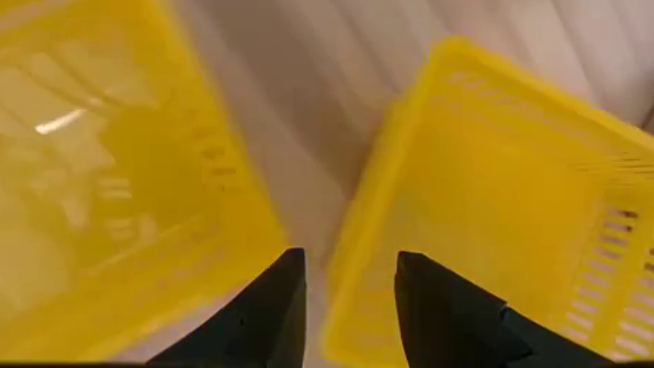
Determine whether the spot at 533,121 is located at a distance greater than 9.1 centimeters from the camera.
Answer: yep
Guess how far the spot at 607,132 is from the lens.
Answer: about 17.8 centimeters
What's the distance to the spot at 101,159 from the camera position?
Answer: about 17.7 centimeters
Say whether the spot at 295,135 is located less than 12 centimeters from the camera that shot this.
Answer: nope
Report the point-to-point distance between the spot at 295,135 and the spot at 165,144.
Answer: about 5.3 centimeters
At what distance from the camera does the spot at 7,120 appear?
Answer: about 16.7 centimeters
